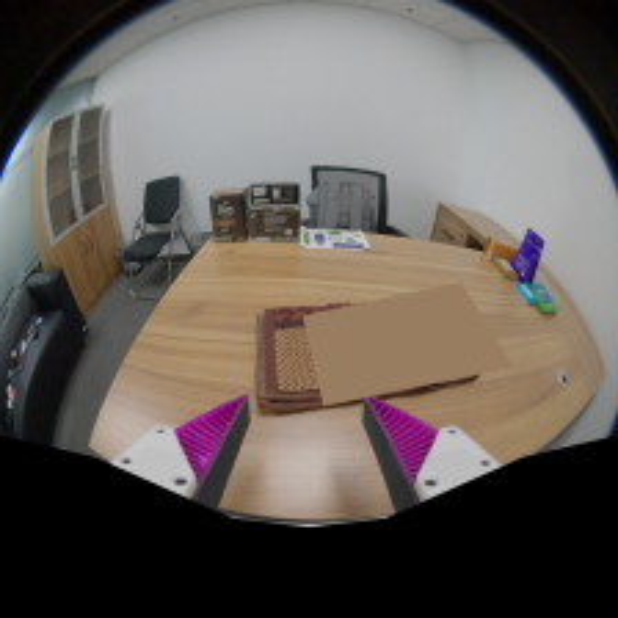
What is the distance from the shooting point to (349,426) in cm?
27.4

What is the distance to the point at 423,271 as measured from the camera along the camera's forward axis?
57.3 centimetres

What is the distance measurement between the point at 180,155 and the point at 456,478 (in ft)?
6.900

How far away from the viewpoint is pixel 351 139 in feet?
4.522

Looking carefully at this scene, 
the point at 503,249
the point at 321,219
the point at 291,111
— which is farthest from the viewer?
the point at 291,111

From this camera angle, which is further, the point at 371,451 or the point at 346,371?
the point at 346,371

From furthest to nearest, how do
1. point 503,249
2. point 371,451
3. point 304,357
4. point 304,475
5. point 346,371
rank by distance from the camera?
point 503,249
point 304,357
point 346,371
point 371,451
point 304,475

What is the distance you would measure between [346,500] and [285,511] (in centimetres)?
6.7

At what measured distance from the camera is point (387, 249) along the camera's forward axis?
2.154 ft

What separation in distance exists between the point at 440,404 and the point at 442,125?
1990 millimetres

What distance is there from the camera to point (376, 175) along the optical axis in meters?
1.133

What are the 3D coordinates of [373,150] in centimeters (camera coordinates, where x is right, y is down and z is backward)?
(46.5, -113.9, -142.5)

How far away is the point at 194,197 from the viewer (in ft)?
5.309

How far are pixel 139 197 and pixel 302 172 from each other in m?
1.449

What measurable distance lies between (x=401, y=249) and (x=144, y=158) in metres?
2.080

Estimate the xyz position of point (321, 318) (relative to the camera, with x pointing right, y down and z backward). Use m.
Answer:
(0.019, 0.016, -0.380)

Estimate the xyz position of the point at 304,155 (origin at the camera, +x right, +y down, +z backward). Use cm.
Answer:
(-3.2, -107.9, -146.8)

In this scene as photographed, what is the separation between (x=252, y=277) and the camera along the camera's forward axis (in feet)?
1.686

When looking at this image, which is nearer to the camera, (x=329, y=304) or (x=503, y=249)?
(x=329, y=304)

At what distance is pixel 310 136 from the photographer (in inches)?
54.13

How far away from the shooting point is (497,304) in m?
0.487

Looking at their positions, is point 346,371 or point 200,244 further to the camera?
point 200,244

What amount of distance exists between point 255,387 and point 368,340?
0.566 ft
